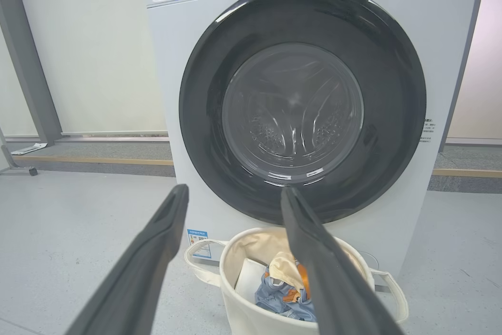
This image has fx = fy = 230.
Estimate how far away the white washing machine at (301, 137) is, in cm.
51.2
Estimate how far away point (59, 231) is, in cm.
103.1
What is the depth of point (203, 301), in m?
0.677
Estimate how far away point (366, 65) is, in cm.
41.6
